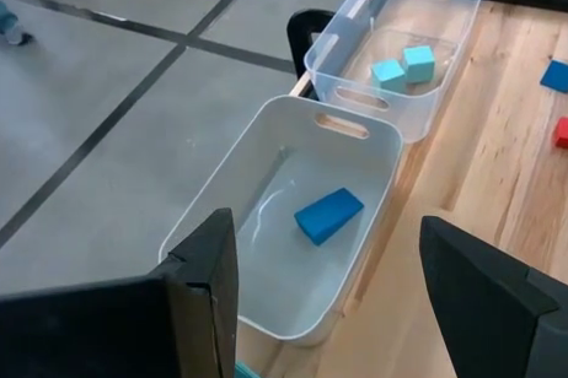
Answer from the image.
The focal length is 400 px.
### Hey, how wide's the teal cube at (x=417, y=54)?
about 3.5 centimeters

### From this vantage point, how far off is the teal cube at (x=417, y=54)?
about 45.4 centimeters

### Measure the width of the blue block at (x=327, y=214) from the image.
about 3.3 centimeters

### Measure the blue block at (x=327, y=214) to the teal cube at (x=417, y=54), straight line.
about 21.7 centimeters

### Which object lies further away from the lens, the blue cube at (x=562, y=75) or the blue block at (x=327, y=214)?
the blue cube

